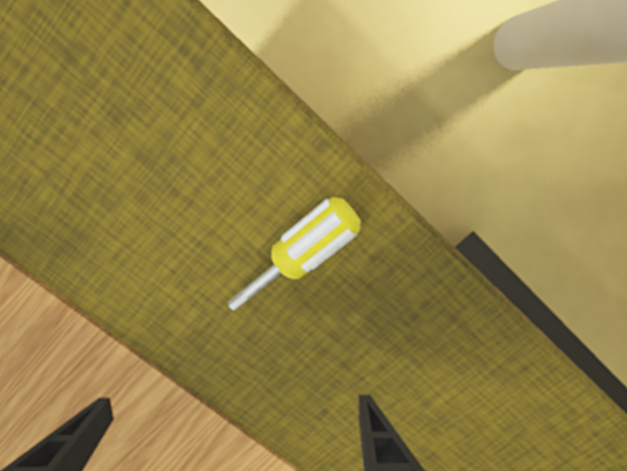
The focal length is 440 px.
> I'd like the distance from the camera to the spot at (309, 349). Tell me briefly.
23.7 centimeters or so.
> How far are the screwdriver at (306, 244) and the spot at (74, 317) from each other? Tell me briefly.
Approximately 13.5 centimeters.
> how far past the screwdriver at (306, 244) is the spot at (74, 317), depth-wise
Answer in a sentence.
I'd say 3.8 centimeters.
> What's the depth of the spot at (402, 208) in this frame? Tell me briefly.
21.0 centimeters, roughly.
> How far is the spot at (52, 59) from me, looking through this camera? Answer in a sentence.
The spot at (52, 59) sits about 19.3 centimeters away.
